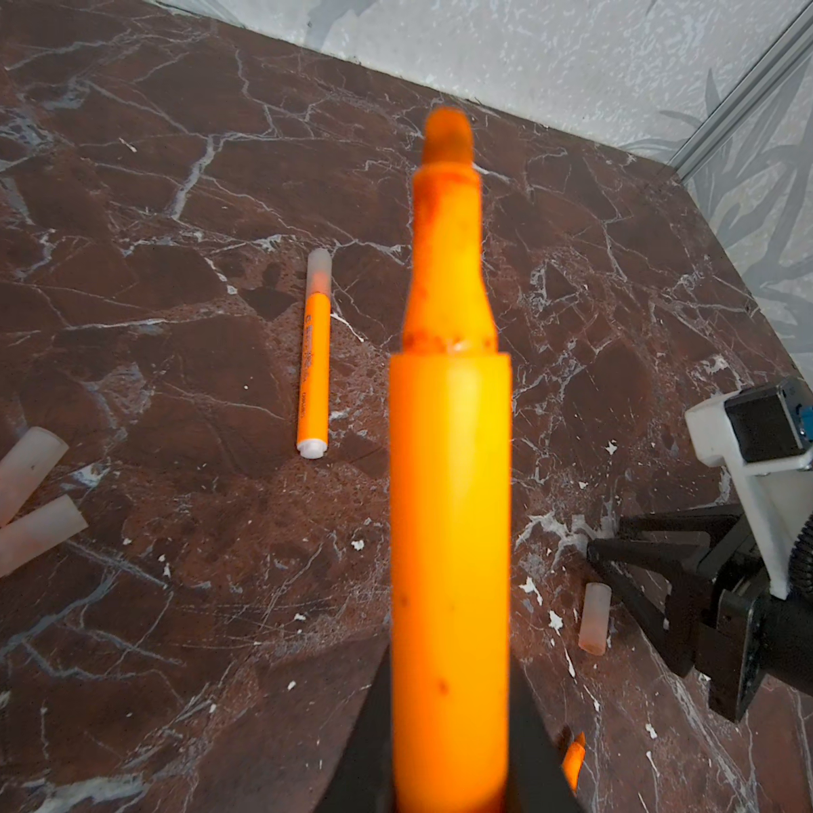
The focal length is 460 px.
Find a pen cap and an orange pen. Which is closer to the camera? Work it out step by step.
Pen cap: pixel (321, 261), depth ≈ 29.7 cm
Orange pen: pixel (452, 377), depth ≈ 5.0 cm
Compare the depths: 5.0 < 29.7
Closer: orange pen
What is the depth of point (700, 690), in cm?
30.0
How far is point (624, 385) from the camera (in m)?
0.41
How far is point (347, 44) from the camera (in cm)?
45.8
